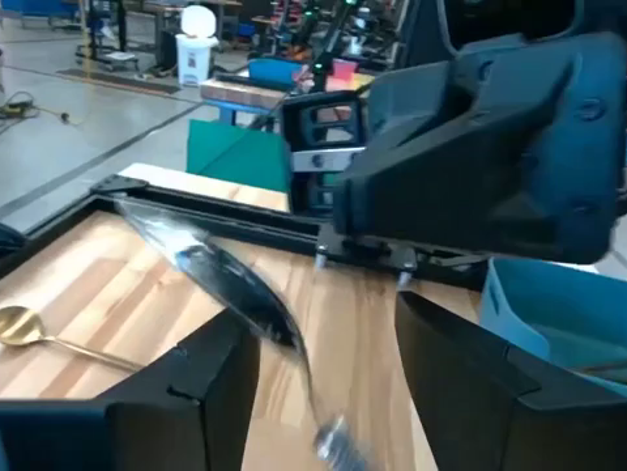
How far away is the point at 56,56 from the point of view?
5011 millimetres

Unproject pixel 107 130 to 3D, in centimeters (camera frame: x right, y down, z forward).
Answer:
(-172.1, -87.9, 344.8)

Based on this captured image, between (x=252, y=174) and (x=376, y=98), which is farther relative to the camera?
(x=252, y=174)

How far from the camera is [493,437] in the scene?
6.6 cm

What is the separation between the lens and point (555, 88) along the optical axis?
109 millimetres

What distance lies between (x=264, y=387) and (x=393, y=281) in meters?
0.24

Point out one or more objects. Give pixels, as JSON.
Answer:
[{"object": "spoon", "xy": [233, 288]}]

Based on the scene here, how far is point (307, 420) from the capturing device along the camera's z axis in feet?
1.08

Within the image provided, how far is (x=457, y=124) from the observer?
108 millimetres

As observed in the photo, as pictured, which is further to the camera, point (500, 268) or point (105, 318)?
point (500, 268)

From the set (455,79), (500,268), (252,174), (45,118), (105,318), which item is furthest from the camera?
(45,118)

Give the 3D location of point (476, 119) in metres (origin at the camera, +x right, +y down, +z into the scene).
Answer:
(0.041, -0.029, 0.108)

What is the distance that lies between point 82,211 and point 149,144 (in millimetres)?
3062

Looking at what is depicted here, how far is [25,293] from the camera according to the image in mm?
396

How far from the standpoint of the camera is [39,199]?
2295 mm

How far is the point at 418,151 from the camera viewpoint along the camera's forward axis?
3.86 inches

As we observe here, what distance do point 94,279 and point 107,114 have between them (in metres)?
3.97

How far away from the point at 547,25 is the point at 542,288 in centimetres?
38.7
